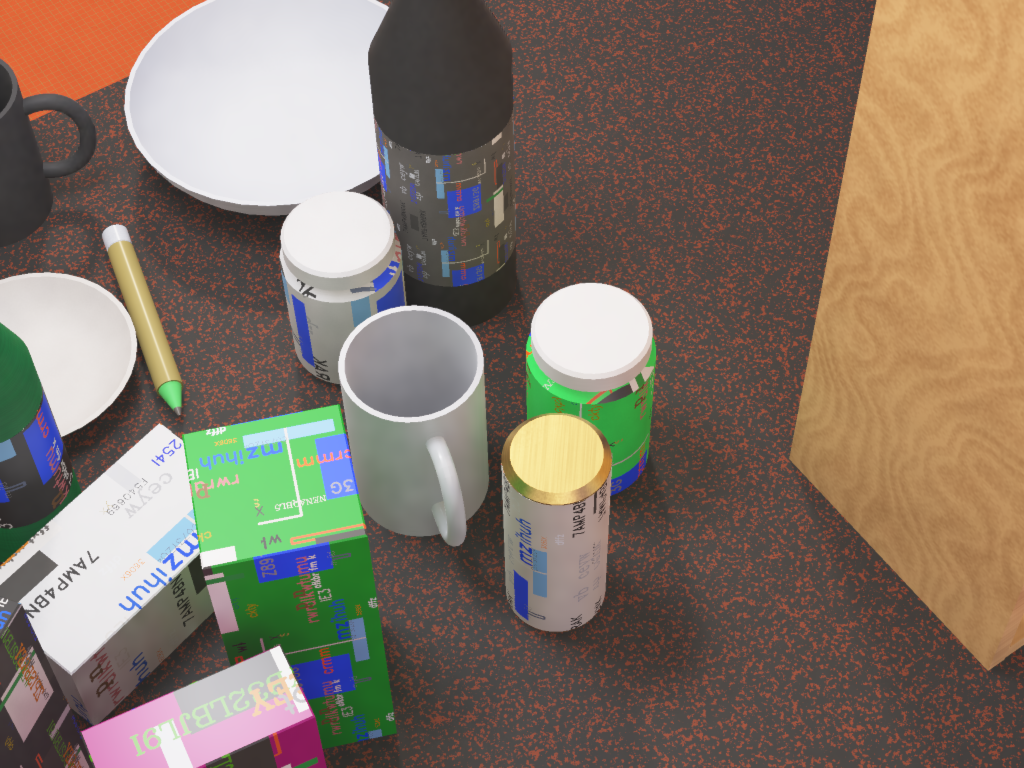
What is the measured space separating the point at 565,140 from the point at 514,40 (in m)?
0.097

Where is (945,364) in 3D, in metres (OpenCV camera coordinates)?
(0.200, -0.009, 0.863)

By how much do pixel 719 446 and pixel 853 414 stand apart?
0.113 m

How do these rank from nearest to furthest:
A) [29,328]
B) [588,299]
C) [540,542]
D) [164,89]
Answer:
[540,542] → [588,299] → [29,328] → [164,89]

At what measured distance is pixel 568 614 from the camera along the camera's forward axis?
969 millimetres

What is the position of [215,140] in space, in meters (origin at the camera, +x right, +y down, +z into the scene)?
(-0.189, -0.156, 1.194)

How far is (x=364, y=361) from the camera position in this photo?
3.252 ft

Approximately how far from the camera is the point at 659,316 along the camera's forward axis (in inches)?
43.74

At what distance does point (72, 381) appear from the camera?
108.4 cm

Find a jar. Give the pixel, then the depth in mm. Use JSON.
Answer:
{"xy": [596, 369], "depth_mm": 944}

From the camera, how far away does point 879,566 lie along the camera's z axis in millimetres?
1009

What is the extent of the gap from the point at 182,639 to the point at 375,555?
0.369ft

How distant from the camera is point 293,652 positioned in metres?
0.864

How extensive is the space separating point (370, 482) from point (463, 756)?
154 mm

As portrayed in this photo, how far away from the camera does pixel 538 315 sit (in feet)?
3.167

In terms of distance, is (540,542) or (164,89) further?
(164,89)

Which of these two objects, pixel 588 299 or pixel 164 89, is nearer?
pixel 588 299

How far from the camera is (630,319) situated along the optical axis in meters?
0.963
